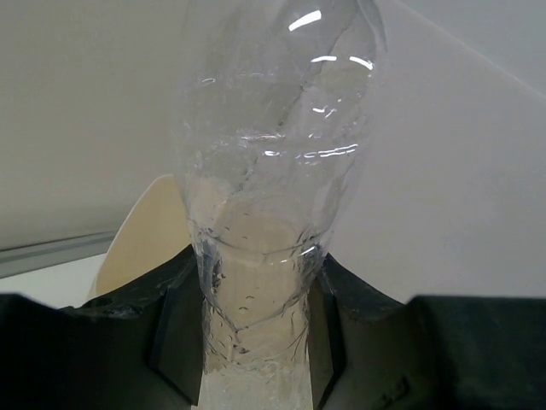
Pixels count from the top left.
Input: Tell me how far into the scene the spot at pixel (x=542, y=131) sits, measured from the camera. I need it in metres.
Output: 0.461
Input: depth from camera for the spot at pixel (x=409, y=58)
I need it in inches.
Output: 21.4
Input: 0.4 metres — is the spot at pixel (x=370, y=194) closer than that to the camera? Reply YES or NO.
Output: NO
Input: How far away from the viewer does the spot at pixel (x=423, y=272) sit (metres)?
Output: 0.568
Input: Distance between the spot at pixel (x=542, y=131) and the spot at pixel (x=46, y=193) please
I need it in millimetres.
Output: 681
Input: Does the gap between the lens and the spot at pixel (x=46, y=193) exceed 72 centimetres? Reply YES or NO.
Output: NO
